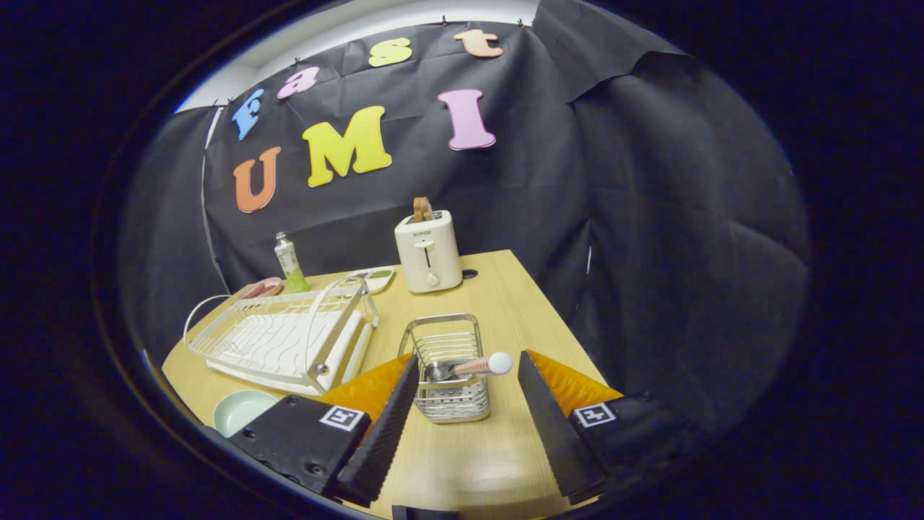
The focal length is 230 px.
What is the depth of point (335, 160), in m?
0.673
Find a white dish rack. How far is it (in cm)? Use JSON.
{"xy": [285, 335], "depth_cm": 32.8}
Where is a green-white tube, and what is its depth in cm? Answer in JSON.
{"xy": [290, 263], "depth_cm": 52.3}
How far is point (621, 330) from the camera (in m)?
0.640
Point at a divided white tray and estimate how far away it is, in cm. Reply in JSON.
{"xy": [371, 278], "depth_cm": 60.9}
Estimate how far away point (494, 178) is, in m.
0.757
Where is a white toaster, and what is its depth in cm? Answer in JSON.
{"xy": [429, 251], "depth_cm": 45.0}
